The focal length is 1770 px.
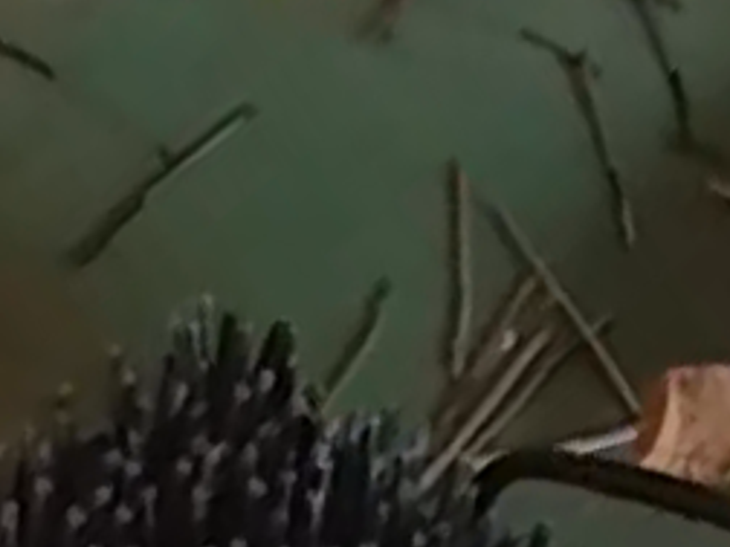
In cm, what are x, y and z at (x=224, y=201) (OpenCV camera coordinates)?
(-5.2, -2.7, 65.1)

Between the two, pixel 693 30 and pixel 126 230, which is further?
pixel 693 30

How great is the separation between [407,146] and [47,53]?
5.76 inches

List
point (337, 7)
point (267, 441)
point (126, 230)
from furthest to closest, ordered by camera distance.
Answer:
1. point (337, 7)
2. point (126, 230)
3. point (267, 441)

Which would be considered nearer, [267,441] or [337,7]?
[267,441]

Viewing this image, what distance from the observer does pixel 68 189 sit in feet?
2.153

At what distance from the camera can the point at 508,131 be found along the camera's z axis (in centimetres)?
68.8

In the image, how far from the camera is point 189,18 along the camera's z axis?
71.8cm

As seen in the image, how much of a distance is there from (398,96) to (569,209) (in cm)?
8.6

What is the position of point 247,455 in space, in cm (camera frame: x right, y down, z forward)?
(-2.8, 4.4, 42.5)

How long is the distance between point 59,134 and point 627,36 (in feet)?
0.772

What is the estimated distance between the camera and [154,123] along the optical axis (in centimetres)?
68.3

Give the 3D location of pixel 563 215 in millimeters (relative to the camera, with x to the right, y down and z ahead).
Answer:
(74, -21, 660)

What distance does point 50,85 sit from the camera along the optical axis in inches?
27.09

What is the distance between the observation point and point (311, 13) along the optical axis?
732 millimetres

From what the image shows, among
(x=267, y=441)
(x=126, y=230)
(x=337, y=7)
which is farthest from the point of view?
(x=337, y=7)

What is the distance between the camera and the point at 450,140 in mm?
687

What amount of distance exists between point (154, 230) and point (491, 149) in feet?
0.445

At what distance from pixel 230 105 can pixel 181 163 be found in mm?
36

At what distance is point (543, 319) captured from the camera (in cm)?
62.6

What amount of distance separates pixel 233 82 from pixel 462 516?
0.319 meters

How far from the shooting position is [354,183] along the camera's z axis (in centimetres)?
67.1
